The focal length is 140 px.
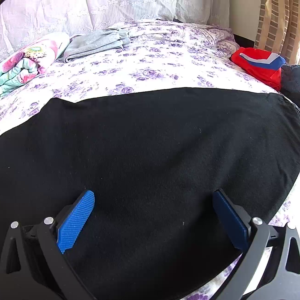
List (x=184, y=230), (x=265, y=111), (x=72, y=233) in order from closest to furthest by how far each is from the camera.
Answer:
(x=72, y=233), (x=184, y=230), (x=265, y=111)

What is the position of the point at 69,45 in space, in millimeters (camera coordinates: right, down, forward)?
(-338, -436, 400)

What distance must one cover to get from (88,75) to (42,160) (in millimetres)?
227

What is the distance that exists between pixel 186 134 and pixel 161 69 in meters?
0.21

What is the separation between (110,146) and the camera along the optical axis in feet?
0.41

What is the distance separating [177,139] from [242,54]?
23.60 inches

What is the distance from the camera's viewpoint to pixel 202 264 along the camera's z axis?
0.07 meters

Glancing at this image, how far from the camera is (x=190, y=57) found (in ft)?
1.23

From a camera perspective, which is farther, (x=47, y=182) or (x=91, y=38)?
(x=91, y=38)

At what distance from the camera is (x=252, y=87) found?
0.924 ft

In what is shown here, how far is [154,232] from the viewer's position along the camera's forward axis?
8.4cm

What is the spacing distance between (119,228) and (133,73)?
27.1cm

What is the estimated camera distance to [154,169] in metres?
0.11

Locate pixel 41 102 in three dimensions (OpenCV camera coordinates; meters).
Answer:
(-0.190, -0.084, 0.182)

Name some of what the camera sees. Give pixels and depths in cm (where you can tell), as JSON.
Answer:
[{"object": "folded floral blanket", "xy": [15, 69]}, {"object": "purple-flowered cover", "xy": [149, 69], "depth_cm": 27.2}, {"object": "grey garment", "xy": [98, 43], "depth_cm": 38.1}]

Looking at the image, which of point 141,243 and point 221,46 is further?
point 221,46

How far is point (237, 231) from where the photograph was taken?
6.1 cm

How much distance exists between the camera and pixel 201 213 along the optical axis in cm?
9.4
